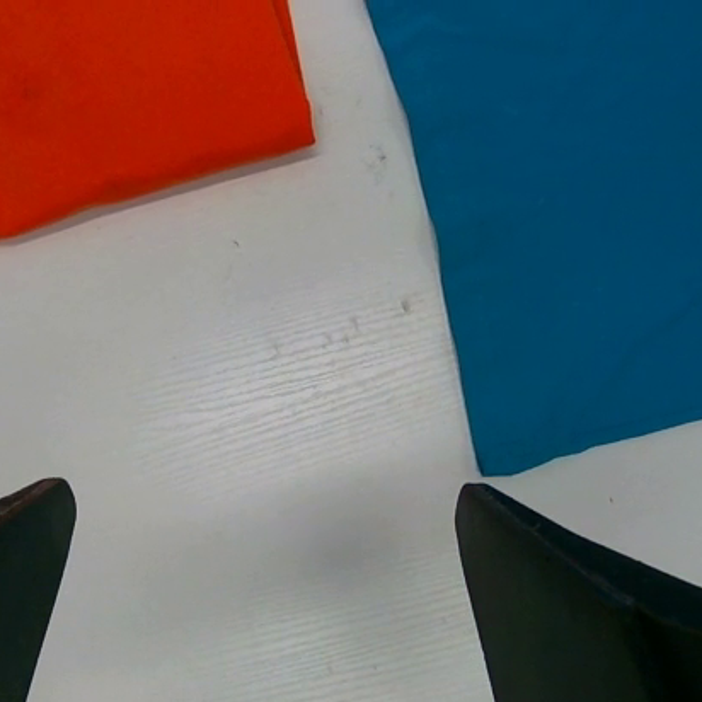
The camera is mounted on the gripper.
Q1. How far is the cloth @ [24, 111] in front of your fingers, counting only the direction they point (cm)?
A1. approx. 28.4cm

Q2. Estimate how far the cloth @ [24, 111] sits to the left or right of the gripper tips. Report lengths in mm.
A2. 143mm left

